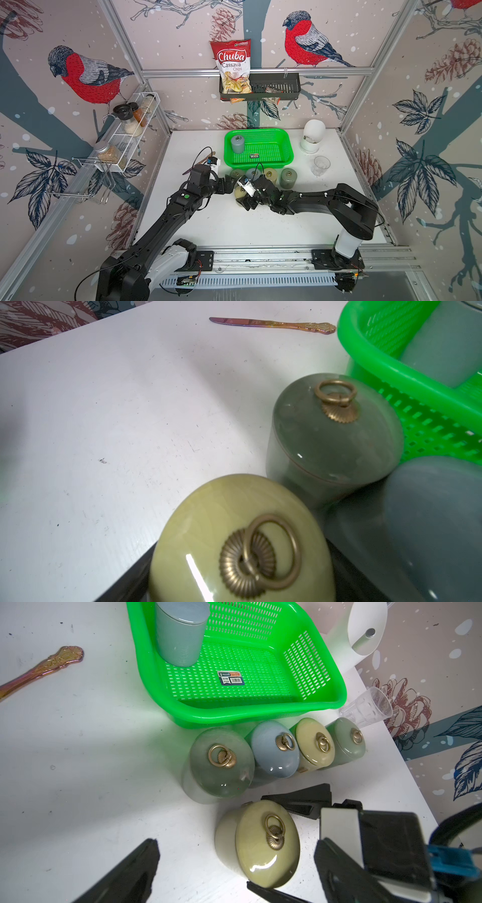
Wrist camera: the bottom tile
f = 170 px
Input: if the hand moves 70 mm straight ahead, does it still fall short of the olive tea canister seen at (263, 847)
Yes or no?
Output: no
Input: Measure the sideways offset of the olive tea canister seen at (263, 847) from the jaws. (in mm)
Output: right by 25 mm
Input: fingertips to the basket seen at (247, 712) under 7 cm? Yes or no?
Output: no
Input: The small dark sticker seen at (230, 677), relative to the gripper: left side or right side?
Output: left
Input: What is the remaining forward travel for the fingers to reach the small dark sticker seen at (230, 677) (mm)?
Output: 316 mm
